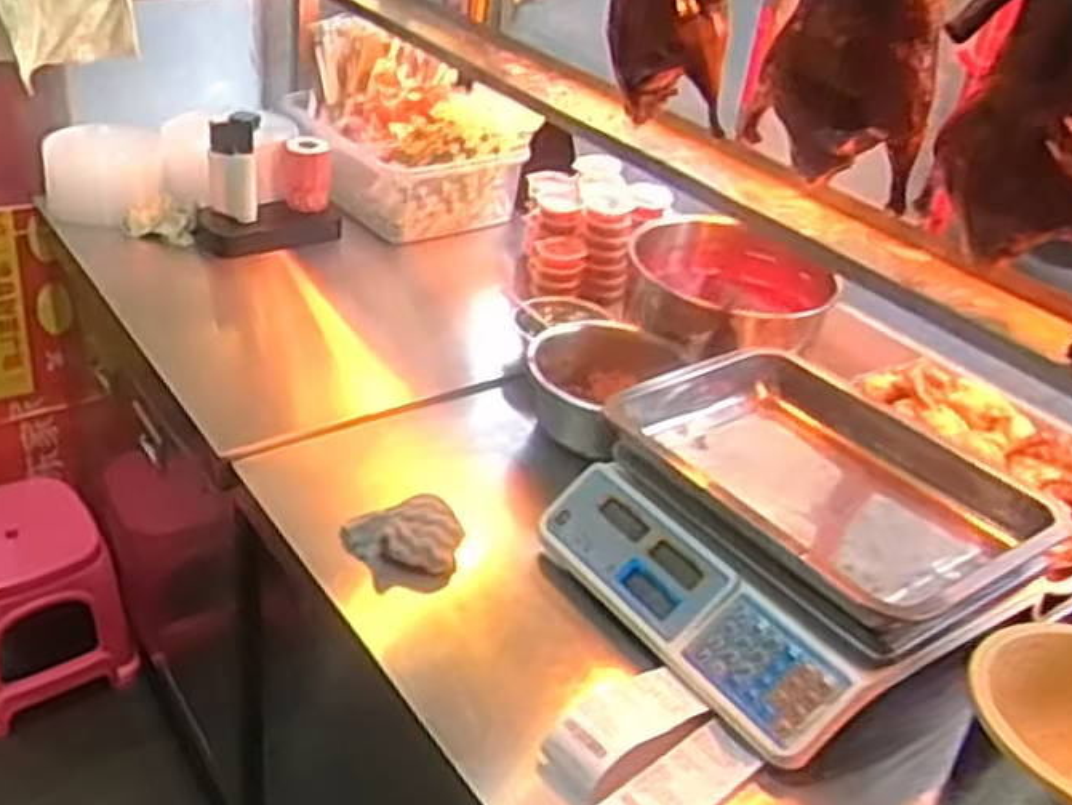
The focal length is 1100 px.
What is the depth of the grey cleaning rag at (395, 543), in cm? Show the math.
Edge pixels: (340, 537), (464, 537)
Real size: about 12.3 cm
Size in pixels = 464 - 340 = 124 px
Distance = focal length * real size / size in pixels = 1100 * 12.3 / 124 = 109.1 cm
